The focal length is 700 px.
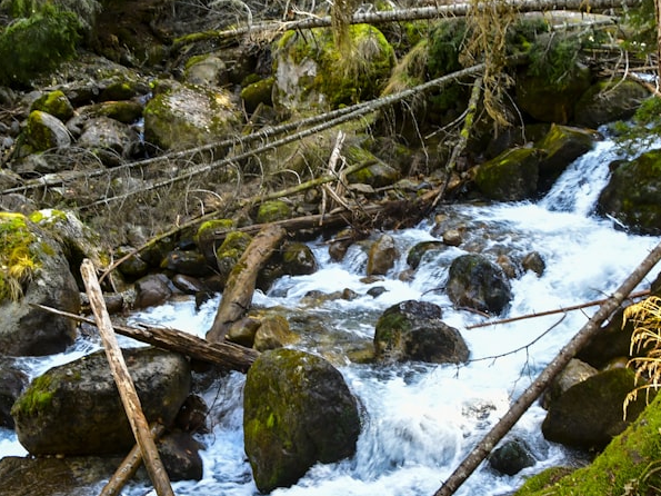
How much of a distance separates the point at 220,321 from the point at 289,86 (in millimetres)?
5998

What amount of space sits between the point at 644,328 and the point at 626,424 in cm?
81

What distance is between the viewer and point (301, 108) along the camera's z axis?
12033mm

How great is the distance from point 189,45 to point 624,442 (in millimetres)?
15446

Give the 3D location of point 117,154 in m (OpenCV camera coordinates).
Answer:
(-3.58, -1.58, 11.74)

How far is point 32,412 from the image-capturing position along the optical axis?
586 centimetres

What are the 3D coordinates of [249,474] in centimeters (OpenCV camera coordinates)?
(-68, 189, 594)

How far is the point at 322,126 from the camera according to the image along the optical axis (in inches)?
389

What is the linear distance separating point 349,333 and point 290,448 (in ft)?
7.66

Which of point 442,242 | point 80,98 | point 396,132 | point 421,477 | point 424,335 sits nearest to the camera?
point 421,477

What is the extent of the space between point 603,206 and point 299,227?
4.23 m

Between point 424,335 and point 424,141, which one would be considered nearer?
point 424,335

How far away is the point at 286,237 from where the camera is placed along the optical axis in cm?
979

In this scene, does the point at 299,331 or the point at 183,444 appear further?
the point at 299,331

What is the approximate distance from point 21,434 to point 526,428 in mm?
4263

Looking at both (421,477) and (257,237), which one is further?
(257,237)

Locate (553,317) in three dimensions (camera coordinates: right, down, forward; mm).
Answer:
(2433, 753, 7644)

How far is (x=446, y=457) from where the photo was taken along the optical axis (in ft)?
19.5

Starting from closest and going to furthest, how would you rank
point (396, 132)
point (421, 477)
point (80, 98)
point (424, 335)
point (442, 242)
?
point (421, 477) → point (424, 335) → point (442, 242) → point (396, 132) → point (80, 98)

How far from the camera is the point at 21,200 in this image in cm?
1023

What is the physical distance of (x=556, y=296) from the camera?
26.9ft

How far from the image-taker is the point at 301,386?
5.74 m

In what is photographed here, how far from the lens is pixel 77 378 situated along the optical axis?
232 inches
